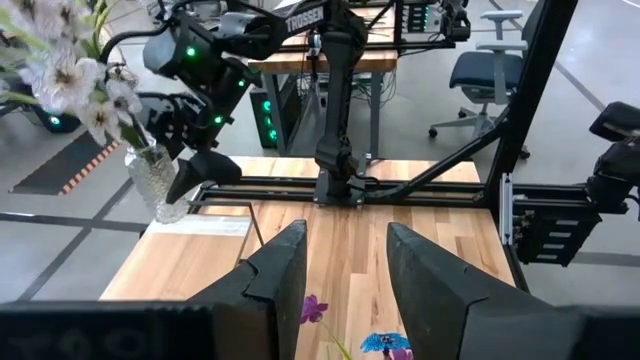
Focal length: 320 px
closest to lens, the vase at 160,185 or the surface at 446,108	the vase at 160,185
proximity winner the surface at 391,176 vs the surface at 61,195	the surface at 391,176
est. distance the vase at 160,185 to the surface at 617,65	14.4 feet
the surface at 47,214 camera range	7.0 feet
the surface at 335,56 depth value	2.0 feet
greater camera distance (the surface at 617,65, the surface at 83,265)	the surface at 617,65
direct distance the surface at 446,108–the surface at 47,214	10.2 feet
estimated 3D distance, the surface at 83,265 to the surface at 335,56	6.4 feet
